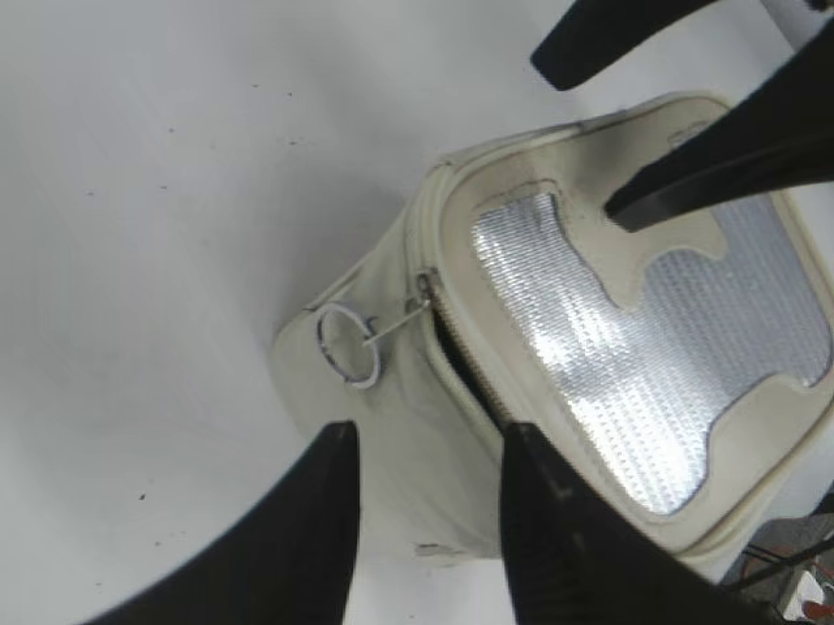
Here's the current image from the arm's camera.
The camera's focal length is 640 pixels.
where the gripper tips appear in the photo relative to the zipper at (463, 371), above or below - below
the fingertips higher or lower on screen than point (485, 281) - lower
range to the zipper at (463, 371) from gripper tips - 62 mm
